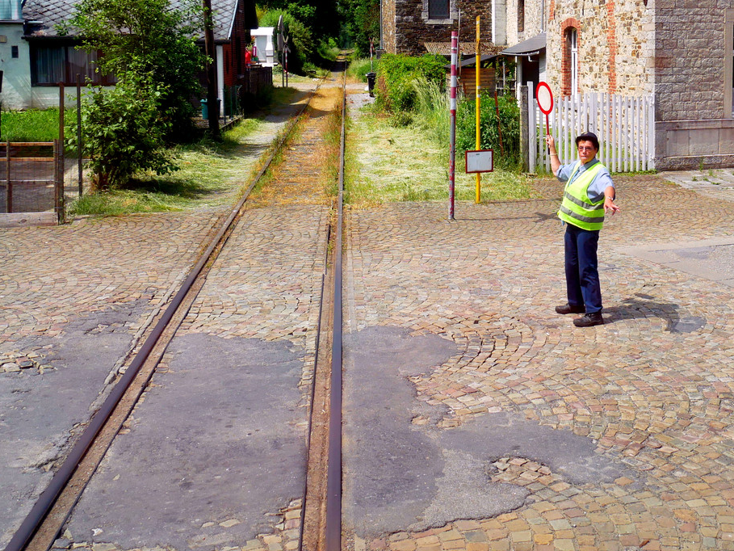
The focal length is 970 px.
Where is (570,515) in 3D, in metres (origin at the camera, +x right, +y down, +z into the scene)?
(0.99, 1.17, 4.73)

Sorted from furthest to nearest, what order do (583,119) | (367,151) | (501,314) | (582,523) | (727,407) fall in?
(367,151)
(583,119)
(501,314)
(727,407)
(582,523)

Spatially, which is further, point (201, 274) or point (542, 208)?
point (542, 208)

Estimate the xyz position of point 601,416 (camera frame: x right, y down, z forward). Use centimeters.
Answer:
(146, 88, 608)

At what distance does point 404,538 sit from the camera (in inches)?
179

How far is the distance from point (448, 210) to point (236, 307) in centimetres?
600

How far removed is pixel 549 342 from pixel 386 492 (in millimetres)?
3054

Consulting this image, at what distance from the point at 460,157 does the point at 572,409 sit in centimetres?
1390

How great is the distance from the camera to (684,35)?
18.7 m

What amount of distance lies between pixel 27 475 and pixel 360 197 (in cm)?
1111

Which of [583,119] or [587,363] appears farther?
[583,119]

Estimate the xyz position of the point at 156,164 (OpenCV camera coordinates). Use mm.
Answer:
(-3599, -1896, 16464)

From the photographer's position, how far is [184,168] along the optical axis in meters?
20.2

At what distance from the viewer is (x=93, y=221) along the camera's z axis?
46.8ft

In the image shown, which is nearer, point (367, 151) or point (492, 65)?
point (367, 151)

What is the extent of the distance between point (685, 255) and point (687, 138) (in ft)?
28.8

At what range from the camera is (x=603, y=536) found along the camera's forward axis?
450 centimetres

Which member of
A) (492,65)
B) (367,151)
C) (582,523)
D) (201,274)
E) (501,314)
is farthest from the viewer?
(492,65)

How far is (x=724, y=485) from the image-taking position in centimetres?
503

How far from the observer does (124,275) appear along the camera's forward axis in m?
10.6

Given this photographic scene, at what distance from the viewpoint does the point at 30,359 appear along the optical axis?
299 inches

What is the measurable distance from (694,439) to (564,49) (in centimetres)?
1963

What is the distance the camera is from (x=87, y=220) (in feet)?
47.0
